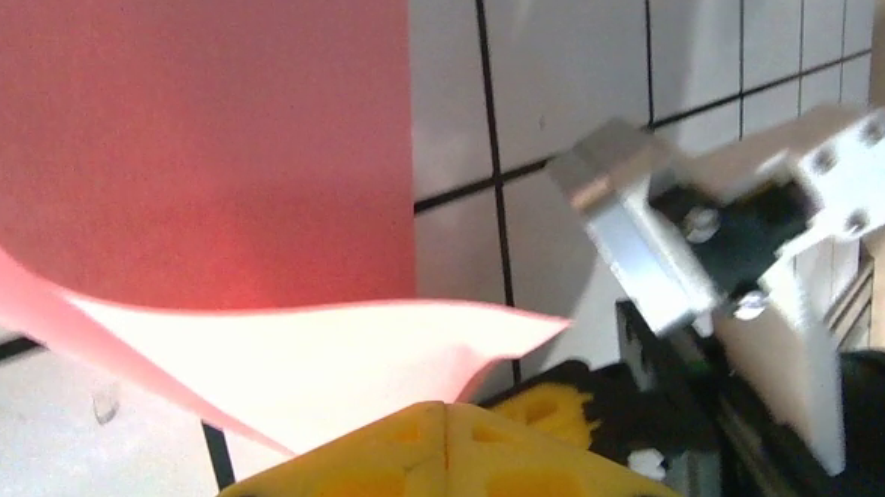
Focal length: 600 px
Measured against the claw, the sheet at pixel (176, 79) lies left.
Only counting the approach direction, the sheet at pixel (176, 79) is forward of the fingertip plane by 5 cm.
